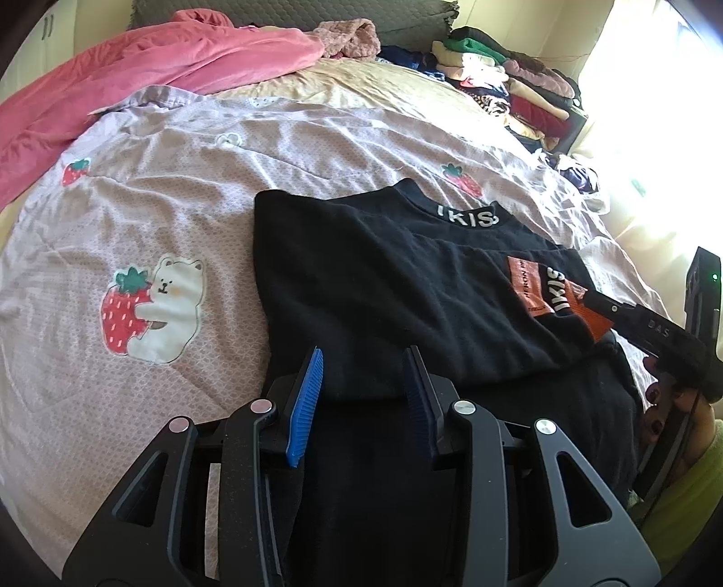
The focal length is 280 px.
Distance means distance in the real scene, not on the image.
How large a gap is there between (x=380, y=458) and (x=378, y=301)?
9.2 cm

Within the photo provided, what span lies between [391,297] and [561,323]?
7.04 inches

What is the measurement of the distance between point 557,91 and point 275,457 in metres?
2.107

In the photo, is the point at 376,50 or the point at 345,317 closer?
the point at 345,317

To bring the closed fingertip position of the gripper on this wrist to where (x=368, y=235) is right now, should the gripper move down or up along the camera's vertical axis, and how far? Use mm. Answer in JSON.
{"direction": "up", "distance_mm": 72}

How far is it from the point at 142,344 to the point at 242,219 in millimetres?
127

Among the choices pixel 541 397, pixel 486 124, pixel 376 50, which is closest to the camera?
pixel 541 397

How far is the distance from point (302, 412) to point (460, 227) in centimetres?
25.1

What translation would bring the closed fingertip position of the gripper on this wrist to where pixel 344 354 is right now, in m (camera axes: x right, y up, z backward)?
(-0.009, 0.000, -0.014)

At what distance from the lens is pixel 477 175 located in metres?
0.369

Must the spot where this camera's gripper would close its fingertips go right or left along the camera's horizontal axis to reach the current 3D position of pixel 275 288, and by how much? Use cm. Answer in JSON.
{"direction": "left", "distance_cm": 5.2}

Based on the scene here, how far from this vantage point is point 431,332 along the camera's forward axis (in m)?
0.163

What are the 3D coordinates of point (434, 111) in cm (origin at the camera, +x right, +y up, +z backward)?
(20.8, 50.0, -65.6)

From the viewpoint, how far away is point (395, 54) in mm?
1222

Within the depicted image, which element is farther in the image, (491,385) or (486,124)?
(486,124)

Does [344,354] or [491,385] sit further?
[491,385]

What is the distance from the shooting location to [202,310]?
16.1 centimetres

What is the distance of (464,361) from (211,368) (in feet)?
0.502

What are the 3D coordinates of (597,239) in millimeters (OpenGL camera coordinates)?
(438, 89, -371)

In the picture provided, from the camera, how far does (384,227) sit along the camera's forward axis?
21.1 cm

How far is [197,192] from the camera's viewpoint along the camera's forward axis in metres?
0.214

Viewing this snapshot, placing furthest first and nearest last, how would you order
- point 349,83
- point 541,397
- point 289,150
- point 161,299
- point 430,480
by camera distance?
1. point 349,83
2. point 289,150
3. point 541,397
4. point 161,299
5. point 430,480

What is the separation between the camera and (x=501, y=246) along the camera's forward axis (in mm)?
280

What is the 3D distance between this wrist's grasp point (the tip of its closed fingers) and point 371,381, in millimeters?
17

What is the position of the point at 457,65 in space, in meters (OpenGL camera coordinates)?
(0.554, 1.279, -1.147)

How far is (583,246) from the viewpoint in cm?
35.3

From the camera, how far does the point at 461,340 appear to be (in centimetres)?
16.8
